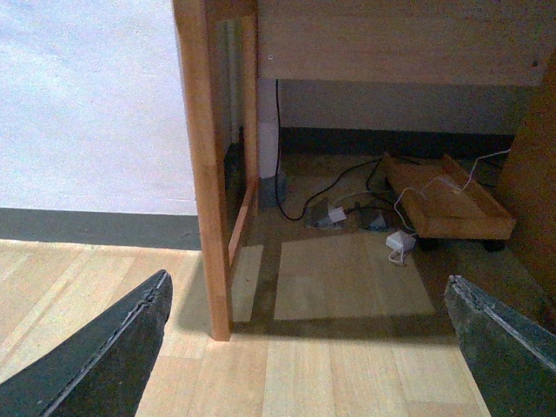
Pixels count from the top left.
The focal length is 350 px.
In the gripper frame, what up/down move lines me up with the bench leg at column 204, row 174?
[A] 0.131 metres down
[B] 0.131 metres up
A
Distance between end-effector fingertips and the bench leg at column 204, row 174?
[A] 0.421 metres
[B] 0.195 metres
A
